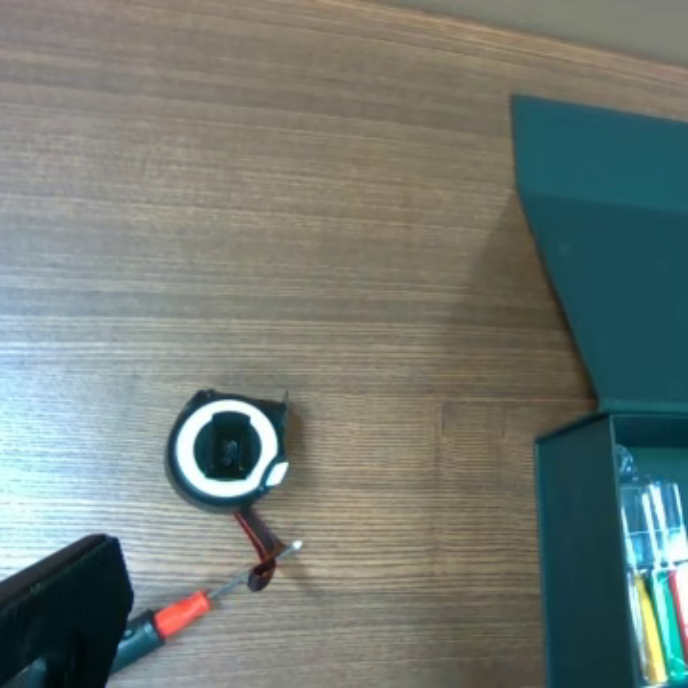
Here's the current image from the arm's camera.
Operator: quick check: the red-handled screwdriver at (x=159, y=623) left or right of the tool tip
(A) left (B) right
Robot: A
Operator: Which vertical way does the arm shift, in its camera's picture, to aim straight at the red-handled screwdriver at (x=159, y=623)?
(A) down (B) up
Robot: A
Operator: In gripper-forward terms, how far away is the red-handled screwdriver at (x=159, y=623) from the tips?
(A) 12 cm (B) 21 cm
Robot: A
